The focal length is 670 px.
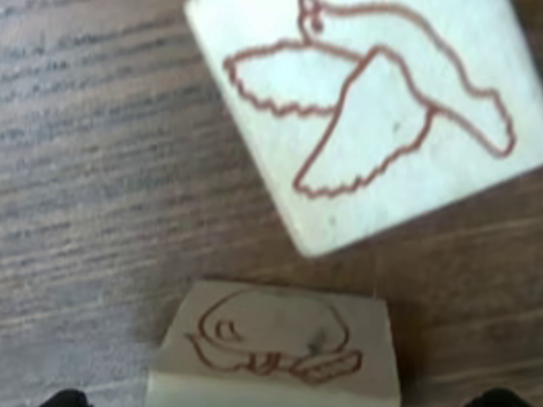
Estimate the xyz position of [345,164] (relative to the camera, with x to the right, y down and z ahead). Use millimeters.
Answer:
(8, -4, 68)

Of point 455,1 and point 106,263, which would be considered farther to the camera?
point 106,263

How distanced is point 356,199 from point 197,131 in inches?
1.53

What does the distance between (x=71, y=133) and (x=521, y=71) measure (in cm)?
6.8

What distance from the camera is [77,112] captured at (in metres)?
0.10

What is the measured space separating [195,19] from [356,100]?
1.8cm

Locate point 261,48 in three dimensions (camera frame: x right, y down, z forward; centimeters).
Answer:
(-0.1, -1.5, 6.6)

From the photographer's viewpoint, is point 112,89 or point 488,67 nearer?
point 488,67

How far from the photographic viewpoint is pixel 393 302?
0.10 meters

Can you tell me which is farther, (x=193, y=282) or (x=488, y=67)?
(x=193, y=282)

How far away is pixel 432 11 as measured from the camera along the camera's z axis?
0.06 metres

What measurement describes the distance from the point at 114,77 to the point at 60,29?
1.0cm

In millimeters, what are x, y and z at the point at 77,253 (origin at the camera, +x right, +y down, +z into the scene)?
(-31, 8, 109)

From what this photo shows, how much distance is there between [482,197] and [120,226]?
5.6 centimetres

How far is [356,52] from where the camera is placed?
0.214 ft

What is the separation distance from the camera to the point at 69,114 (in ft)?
0.34

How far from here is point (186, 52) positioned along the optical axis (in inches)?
3.86

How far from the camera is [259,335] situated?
0.09 m

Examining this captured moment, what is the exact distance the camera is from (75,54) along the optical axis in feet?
0.33

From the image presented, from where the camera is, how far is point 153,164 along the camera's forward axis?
10.3cm

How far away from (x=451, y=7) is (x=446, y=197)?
0.02 meters
